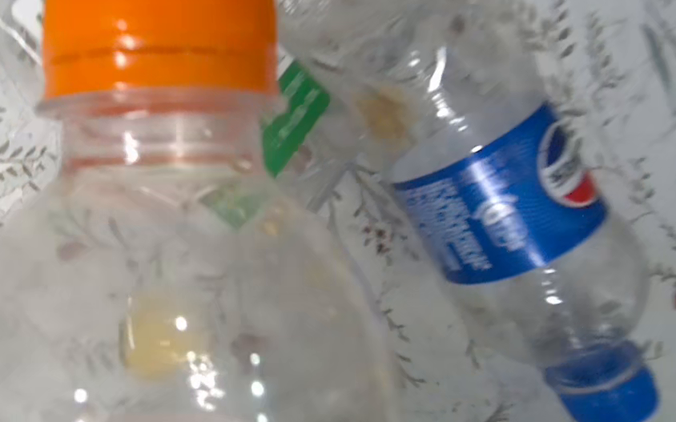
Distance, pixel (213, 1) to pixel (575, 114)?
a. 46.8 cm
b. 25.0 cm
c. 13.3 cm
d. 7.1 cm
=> b.
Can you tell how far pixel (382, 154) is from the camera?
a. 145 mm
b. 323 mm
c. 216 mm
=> c.
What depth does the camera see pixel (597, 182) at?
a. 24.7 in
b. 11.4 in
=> b.
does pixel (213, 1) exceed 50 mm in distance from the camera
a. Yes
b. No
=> a.
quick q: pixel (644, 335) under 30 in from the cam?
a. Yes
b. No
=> a.
